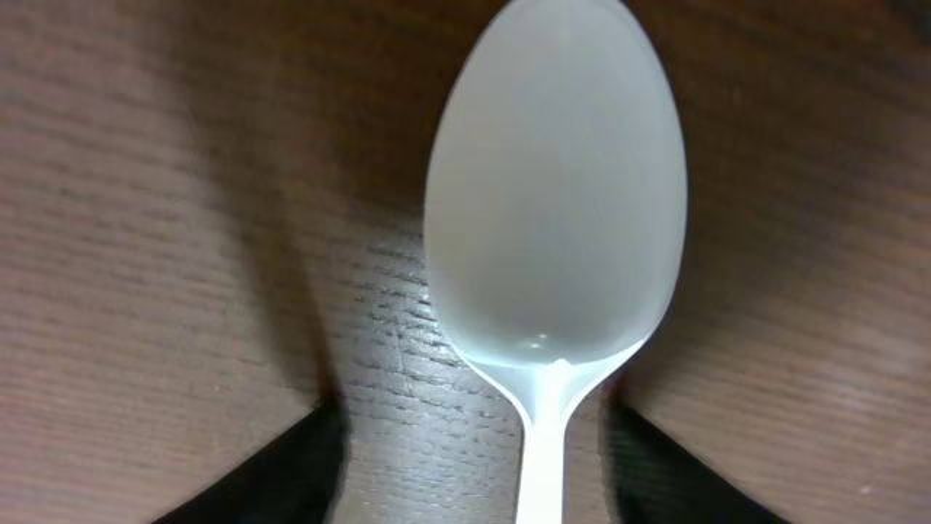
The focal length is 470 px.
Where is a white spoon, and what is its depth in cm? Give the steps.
Position in the image: (554, 226)
Endpoints: (428, 262), (678, 262)
Apparent size = 678 − 428 = 250 px
Actual size ≈ 3.7 cm
Distance from the camera = focal length × actual size / apparent size = 470 × 3.7 / 250 = 7.0 cm
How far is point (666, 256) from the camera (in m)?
0.068
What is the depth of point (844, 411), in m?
0.098
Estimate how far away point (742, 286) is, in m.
0.078
